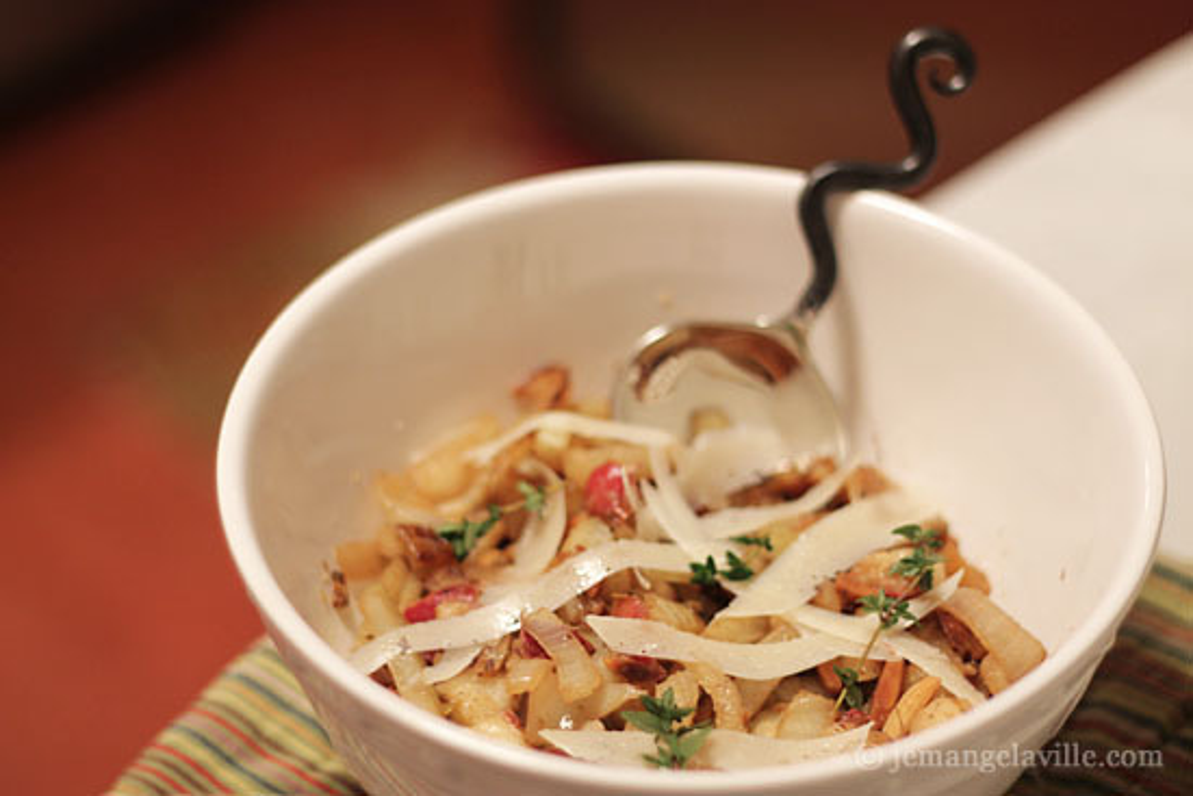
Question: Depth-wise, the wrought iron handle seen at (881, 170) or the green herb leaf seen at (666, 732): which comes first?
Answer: The green herb leaf, by the look of it.

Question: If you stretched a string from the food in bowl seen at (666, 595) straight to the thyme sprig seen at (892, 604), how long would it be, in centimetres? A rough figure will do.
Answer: Estimated: 4cm.

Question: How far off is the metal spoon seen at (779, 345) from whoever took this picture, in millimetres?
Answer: 360mm, roughly.

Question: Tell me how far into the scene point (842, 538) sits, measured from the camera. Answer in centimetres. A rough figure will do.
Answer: 33cm from the camera.

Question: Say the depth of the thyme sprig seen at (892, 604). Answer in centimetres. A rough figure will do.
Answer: I'd say 31cm.

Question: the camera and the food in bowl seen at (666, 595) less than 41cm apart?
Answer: yes

